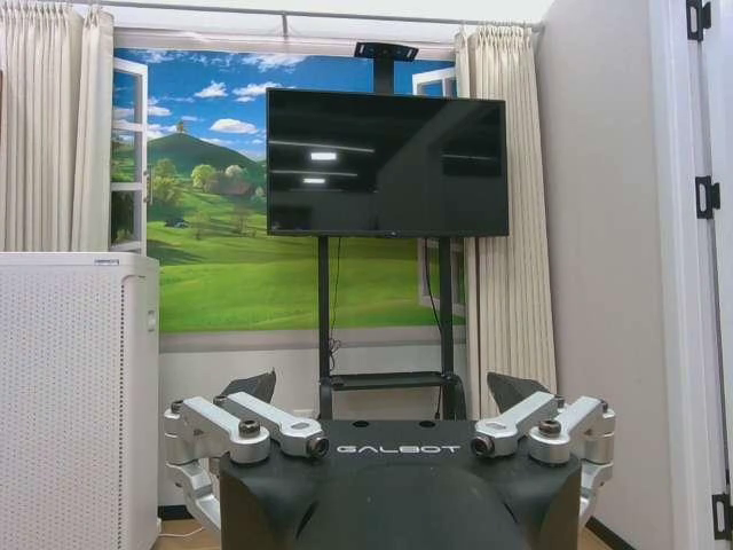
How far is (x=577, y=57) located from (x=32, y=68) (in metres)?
2.12

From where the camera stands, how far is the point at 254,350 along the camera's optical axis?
1.91 metres

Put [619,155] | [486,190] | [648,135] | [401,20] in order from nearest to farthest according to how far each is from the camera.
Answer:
[648,135] < [619,155] < [486,190] < [401,20]

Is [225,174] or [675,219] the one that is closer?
[675,219]

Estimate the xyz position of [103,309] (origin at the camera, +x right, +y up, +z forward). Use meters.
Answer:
(-0.777, -0.094, 1.350)

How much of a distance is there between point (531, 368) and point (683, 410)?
2.108ft

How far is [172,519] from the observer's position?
6.006 feet

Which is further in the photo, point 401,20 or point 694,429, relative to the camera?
point 401,20

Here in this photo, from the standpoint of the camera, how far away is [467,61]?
195.8cm

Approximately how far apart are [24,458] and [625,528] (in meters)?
1.93

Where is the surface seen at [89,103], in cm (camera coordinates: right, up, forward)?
(-106.1, 68.8, 174.6)

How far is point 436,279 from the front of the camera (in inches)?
78.64

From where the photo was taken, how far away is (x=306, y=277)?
1.94 meters

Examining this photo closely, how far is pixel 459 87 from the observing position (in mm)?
1971

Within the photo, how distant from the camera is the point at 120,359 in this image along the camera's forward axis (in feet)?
4.44

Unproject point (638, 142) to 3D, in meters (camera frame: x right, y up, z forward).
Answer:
(0.904, 0.444, 1.449)

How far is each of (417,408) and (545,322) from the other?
2.163ft

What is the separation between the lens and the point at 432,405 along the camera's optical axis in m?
1.97

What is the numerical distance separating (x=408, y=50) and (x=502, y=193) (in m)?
0.69

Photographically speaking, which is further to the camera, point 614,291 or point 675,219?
point 614,291

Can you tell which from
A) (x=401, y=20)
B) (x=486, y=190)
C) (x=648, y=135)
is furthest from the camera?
(x=401, y=20)

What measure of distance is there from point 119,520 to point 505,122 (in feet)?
6.40

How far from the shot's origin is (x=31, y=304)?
1327 millimetres
